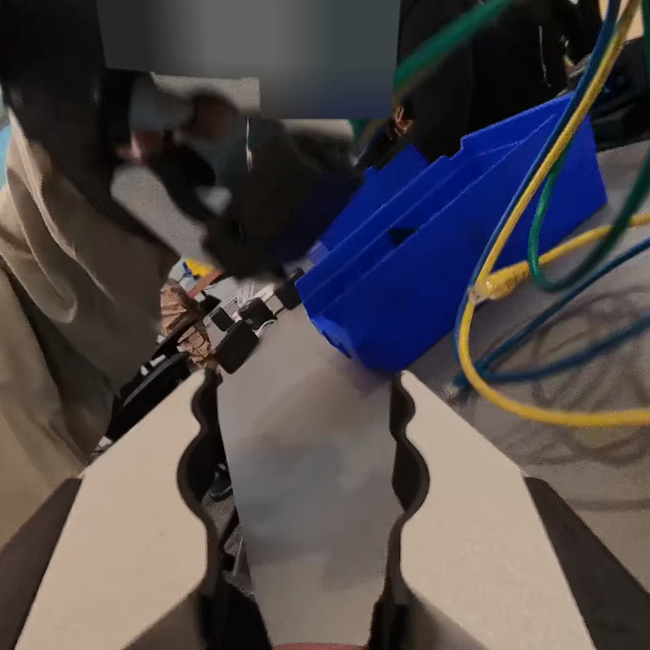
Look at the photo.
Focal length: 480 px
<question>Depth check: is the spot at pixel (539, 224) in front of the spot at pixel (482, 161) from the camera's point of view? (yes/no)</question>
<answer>Yes.</answer>
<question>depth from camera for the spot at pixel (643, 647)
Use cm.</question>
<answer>It's 5.7 cm away.</answer>
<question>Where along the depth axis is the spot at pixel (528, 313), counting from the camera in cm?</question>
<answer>Around 42.3 cm.</answer>
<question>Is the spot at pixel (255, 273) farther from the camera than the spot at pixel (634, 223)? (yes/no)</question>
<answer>No.</answer>
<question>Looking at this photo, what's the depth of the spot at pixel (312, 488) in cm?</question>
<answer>Depth: 40.6 cm.</answer>
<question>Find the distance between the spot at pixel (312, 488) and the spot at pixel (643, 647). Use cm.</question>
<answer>Estimated: 36.8 cm.</answer>
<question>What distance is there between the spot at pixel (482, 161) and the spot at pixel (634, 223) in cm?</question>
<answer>roughly 29.8 cm</answer>
